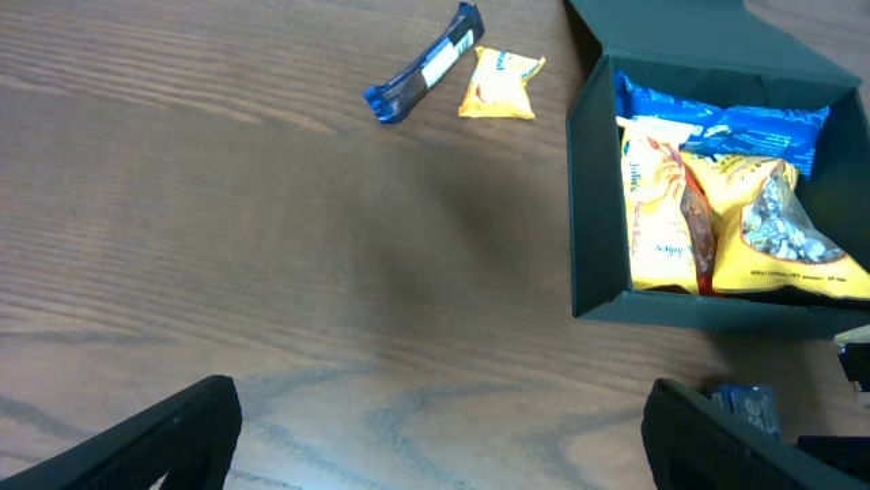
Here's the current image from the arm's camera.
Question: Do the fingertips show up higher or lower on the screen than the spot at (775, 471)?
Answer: higher

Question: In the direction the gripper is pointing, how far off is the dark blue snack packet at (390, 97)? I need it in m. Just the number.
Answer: 0.299

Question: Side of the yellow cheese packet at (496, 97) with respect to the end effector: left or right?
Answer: right

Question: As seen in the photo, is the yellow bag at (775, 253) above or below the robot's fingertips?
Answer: above

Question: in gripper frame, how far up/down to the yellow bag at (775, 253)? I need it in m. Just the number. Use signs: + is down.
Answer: 0.065

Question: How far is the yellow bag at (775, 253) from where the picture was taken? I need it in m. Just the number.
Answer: 0.300

